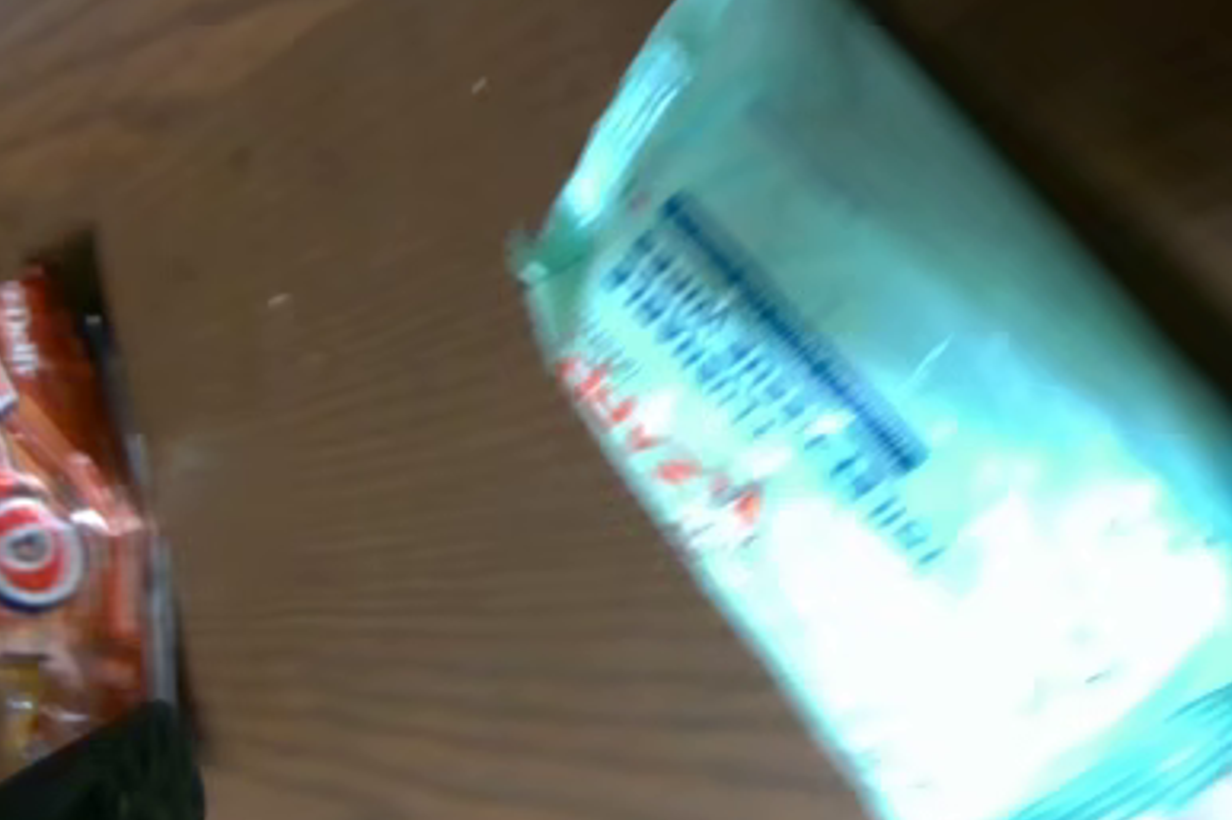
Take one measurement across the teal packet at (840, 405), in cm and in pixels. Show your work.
Actual size ≈ 12.1 cm
Edges: (583, 156), (1223, 775)
Size in pixels = √((1223 − 583)² + (775 − 156)²) = 890 px
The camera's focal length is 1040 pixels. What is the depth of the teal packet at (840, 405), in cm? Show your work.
Depth = focal length × actual size / size in pixels = 1040 × 12.1 / 890 = 14.1 cm
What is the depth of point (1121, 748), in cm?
13.4
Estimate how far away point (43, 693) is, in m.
0.280
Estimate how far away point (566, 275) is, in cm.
15.4
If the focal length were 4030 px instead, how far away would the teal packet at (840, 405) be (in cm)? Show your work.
Depth = focal length × actual size / size in pixels = 4030 × 12.1 / 890 = 54.8 cm
